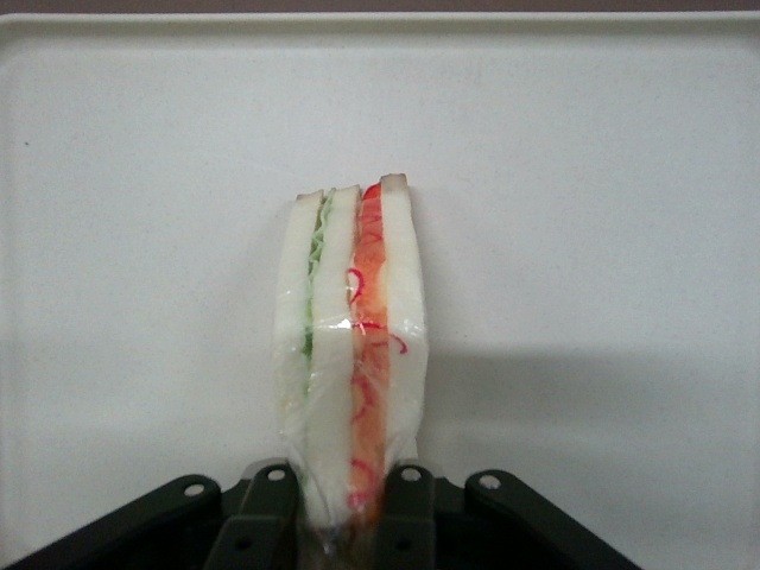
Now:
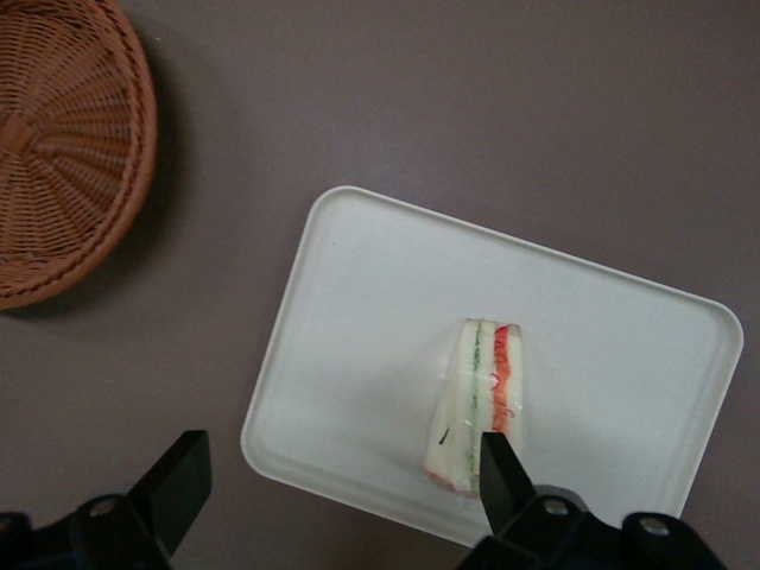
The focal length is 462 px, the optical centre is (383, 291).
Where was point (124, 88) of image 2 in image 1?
out of view
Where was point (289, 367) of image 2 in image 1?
[14, 384]
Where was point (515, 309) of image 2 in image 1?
[388, 152]
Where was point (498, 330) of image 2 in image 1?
[363, 196]
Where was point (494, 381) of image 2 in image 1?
[354, 287]
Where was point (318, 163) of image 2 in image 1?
out of view
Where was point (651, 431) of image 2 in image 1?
[705, 305]
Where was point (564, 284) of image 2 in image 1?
[464, 78]
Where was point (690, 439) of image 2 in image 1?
out of view
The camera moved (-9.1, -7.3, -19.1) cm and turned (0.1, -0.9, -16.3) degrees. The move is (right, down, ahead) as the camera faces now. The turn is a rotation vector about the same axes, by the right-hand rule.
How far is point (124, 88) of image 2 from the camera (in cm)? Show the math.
Same point in image 1: out of view, so can't triangulate
Depth by eye ≈ 39.0 cm
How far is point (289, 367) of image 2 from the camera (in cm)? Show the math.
Same point in image 1: (14, 384)
Lens distortion: small
Corrected for the turn = (14, 384) rotated by (-0.1, 0.9, 16.3) degrees = (14, 279)
Parallax in x = 14 - 289 = -275 px
Pixels from centre = 14 - 383 = -369 px
Depth = (focal length · move right - pixels from centre · move ahead) / parallax = (462 · (-9.1) - (-369) · (-19.1)) / (-275) = (-4204.2 - 7047.9) / (-275) = -11252.1 / (-275) = 40.9 cm
